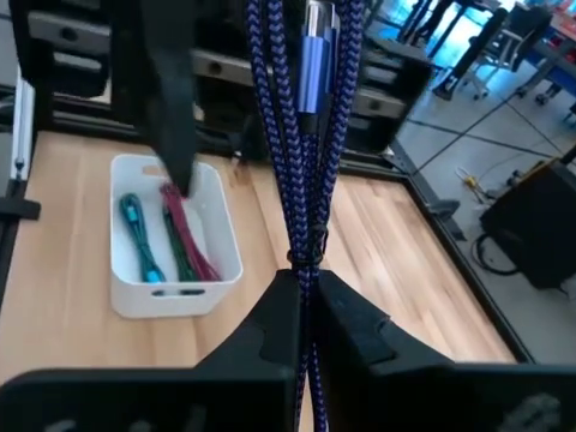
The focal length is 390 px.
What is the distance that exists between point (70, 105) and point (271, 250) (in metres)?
0.388

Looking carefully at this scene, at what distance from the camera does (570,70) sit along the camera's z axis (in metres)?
4.909

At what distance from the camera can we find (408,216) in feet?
2.692

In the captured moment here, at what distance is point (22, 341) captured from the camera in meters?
0.363

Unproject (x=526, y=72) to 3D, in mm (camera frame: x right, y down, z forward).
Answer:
(3174, -1912, 5295)

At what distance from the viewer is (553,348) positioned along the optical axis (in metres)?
2.179

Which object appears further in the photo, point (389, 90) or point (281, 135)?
point (389, 90)

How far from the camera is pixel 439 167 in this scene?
10.478 feet

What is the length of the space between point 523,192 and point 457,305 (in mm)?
2170

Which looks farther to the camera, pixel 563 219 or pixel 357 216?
pixel 563 219

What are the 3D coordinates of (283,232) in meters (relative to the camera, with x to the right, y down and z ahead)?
(-0.007, 0.026, 0.627)

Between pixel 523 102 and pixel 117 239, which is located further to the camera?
pixel 523 102

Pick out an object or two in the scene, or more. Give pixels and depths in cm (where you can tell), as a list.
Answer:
- white tray [219,288]: 42.0 cm
- teal cable [138,238]
- dark red cable [184,234]
- purple cable [300,156]

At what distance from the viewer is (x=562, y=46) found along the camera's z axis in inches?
194.31

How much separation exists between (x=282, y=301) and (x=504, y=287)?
2686 mm

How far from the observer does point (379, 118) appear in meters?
0.198

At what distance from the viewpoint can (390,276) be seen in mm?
662

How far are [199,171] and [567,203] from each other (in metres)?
2.493
